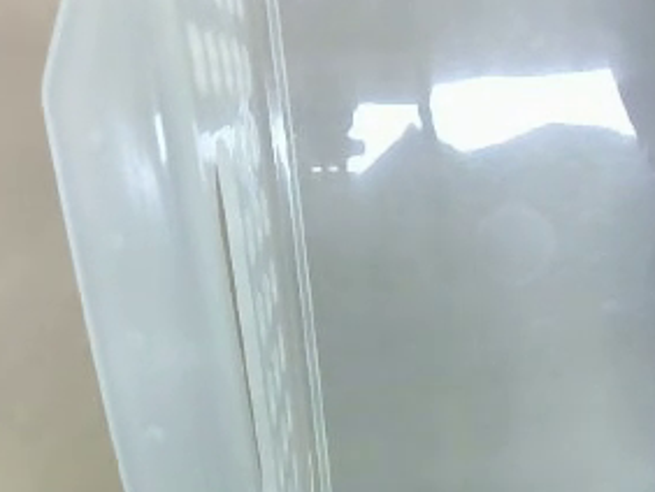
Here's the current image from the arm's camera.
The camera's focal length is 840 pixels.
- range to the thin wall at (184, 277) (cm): 8.0
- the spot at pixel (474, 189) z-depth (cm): 16.4
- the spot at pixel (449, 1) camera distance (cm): 15.7
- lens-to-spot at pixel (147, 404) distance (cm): 8.0
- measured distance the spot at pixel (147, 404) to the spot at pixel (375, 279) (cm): 9.0
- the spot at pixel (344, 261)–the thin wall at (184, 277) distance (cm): 8.6
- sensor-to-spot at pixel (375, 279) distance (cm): 16.5
